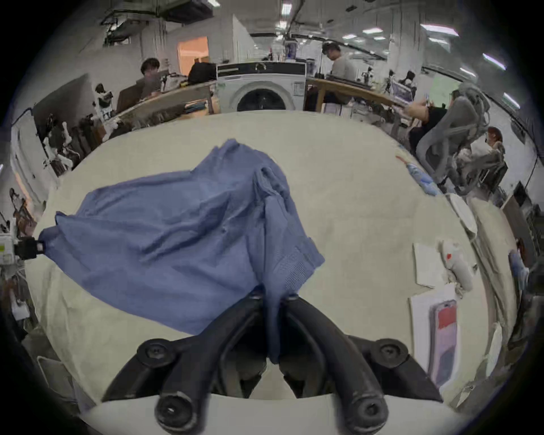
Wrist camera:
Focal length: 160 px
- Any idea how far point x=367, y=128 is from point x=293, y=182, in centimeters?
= 66.8
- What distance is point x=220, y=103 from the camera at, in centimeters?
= 90.7
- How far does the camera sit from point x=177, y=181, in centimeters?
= 29.7
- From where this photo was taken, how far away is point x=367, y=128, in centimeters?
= 64.1
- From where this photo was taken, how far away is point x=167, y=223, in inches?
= 8.5
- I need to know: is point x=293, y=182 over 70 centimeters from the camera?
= no
